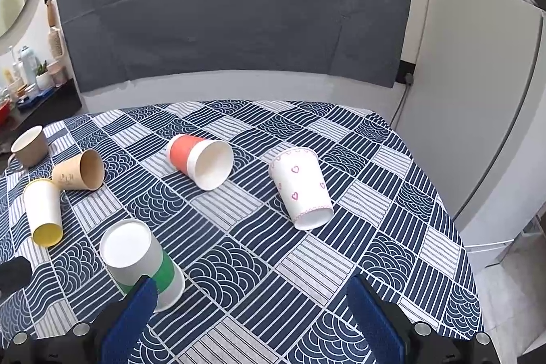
Prompt: To help someone find the heart-print cup located at (294,171), should I tell them to look left of the red-and-white cup located at (205,160) in the image?
Response: No

Prompt: If the red-and-white cup located at (205,160) were moved halfway toward the heart-print cup located at (294,171), would it then be right of the heart-print cup located at (294,171) in the camera's view?
Response: No

Prompt: To slide the grey headboard located at (142,9) away from the centre of the photo, which side of it should I push, right or left?
Response: Right

Prompt: For someone facing the lens head-on, which arm, right or left, could reach the grey headboard located at (142,9) without crossing their body?
Response: Right

